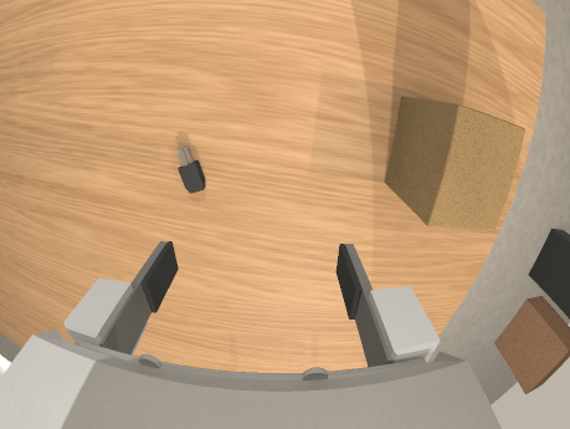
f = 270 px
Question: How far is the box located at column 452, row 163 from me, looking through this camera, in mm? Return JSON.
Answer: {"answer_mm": 137}

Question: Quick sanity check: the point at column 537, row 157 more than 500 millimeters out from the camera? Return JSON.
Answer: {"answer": true}

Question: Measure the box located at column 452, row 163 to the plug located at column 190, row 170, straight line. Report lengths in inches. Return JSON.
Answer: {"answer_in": 7.6}

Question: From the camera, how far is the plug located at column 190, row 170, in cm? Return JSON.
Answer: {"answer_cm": 21.0}

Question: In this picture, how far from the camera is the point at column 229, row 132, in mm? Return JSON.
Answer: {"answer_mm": 208}

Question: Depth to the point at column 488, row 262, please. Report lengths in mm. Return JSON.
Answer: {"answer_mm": 1280}

